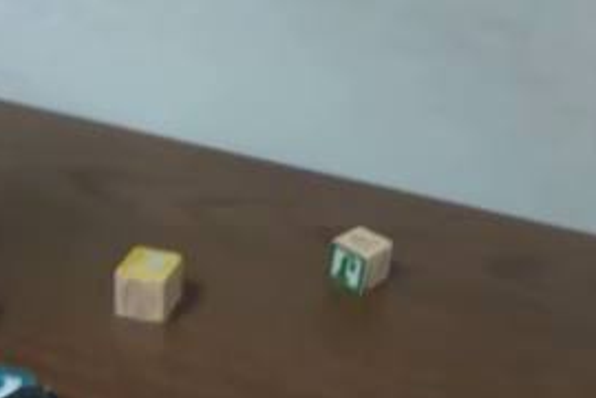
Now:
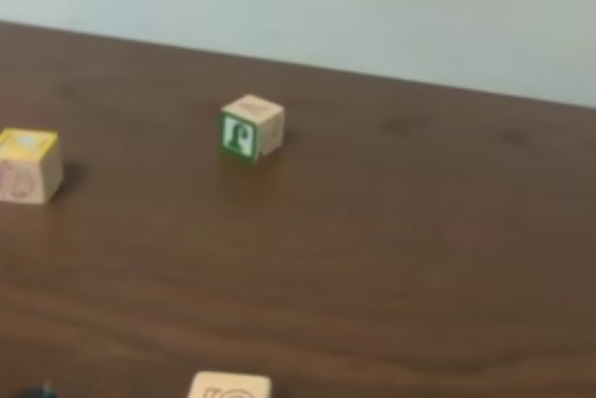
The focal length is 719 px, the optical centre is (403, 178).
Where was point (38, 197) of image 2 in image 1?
[158, 316]
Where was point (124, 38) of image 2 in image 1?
[247, 156]
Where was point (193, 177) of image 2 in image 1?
[301, 306]
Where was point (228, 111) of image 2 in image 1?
[339, 243]
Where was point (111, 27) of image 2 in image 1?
[236, 144]
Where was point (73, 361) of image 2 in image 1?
out of view
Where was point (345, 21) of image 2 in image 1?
[457, 154]
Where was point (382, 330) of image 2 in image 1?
out of view
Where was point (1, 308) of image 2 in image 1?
out of view
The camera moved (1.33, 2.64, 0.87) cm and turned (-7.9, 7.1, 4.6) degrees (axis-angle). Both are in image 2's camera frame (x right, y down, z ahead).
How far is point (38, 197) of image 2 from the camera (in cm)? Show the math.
In image 1: (158, 316)
Lens distortion: small
Without the rotation = (158, 316) rotated by (7.9, -7.1, -4.6) degrees = (68, 243)
Parallax in y = 243 - 197 = 46 px
Pixels from centre = 243 - 178 = 65 px
Depth = (focal length * move down - pixels from centre * move ahead) / parallax = (719 * 2.64 - 65 * 0.87) / 46 = (1898.16 - 56.55) / 46 = 1841.61 / 46 = 40.0 cm
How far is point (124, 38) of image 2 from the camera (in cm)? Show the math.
In image 1: (247, 156)
Lens distortion: small
Without the rotation = (247, 156) rotated by (7.9, -7.1, -4.6) degrees = (142, 70)
Parallax in y = 70 - 38 = 32 px
Pixels from centre = 70 - 178 = -108 px
Depth = (focal length * move down - pixels from centre * move ahead) / parallax = (719 * 2.64 - (-108) * 0.87) / 32 = (1898.16 - (-93.96)) / 32 = 1992.12 / 32 = 62.3 cm
